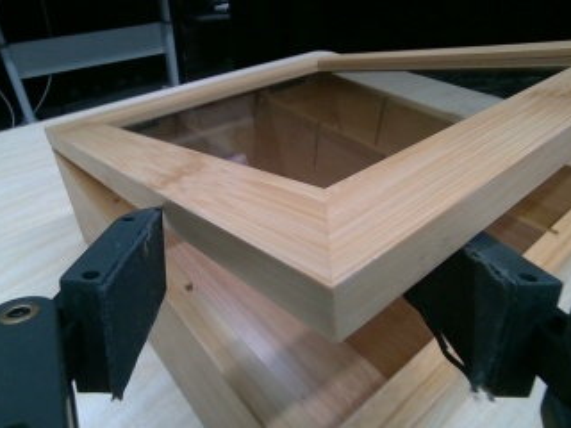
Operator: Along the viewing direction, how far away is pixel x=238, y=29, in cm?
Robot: Approximately 169.5cm.
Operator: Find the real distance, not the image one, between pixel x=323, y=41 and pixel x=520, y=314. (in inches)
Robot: Approximately 66.4in.
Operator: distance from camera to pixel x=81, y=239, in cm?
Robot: Approximately 26.9cm.
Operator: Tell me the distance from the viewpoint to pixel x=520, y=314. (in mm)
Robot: Approximately 69mm.
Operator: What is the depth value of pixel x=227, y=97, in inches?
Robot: Approximately 11.5in.
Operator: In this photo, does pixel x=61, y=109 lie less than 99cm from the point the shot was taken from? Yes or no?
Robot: No.
